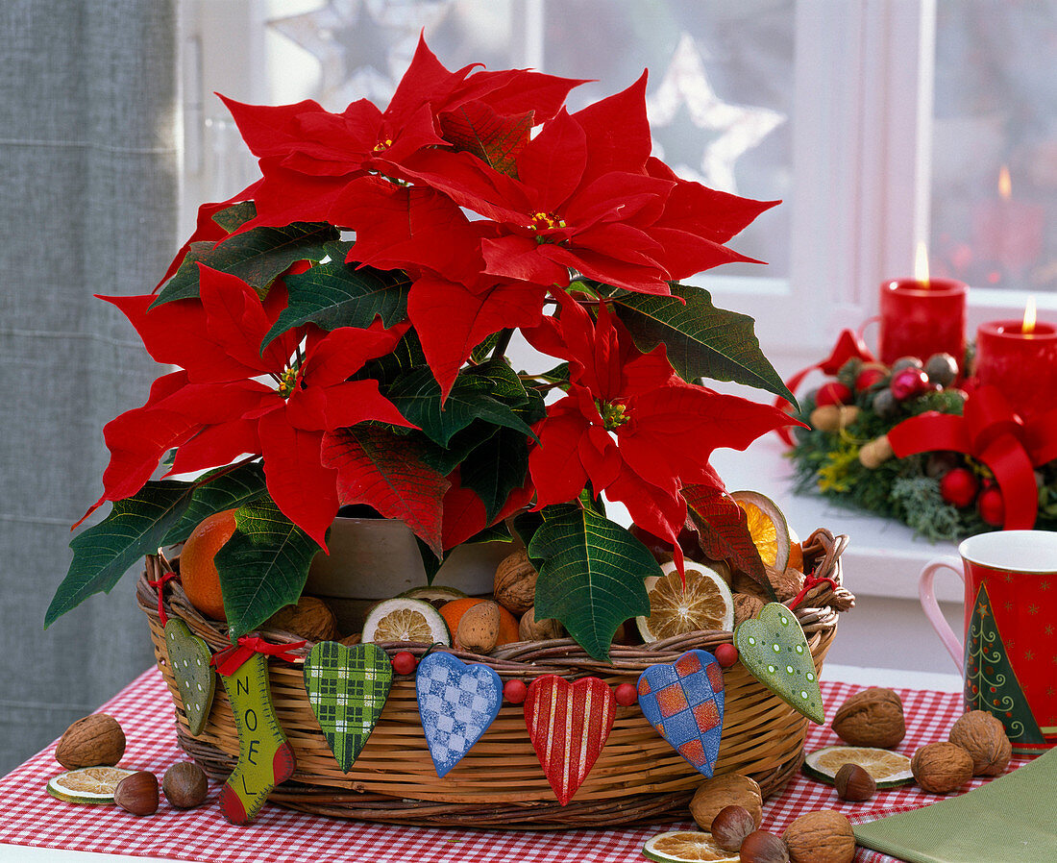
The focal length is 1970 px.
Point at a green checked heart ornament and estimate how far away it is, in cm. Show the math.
Pixel: (347, 694)
Endpoints: (347, 772), (348, 648)
Apparent size = √((348 - 347)² + (772 - 648)²) = 124 px
Actual size ≈ 7.2 cm
Distance = focal length × actual size / apparent size = 1970 × 7.2 / 124 = 114.4 cm
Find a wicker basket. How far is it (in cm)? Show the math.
Pixel: (507, 748)
Endpoints: (180, 743), (803, 722)
Apparent size = √((803 - 180)² + (743 - 722)²) = 623 px
Actual size ≈ 37.0 cm
Distance = focal length × actual size / apparent size = 1970 × 37.0 / 623 = 117.0 cm
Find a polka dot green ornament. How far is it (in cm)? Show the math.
Pixel: (781, 659)
Endpoints: (756, 617), (822, 724)
Apparent size = √((822 - 756)² + (724 - 617)²) = 126 px
Actual size ≈ 7.3 cm
Distance = focal length × actual size / apparent size = 1970 × 7.3 / 126 = 114.1 cm
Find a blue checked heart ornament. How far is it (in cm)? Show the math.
Pixel: (686, 705)
Endpoints: (675, 661), (705, 776)
Apparent size = √((705 - 675)² + (776 - 661)²) = 119 px
Actual size ≈ 6.8 cm
Distance = focal length × actual size / apparent size = 1970 × 6.8 / 119 = 112.6 cm
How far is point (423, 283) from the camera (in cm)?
112.0
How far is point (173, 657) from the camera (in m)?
1.213
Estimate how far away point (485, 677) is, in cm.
112.7
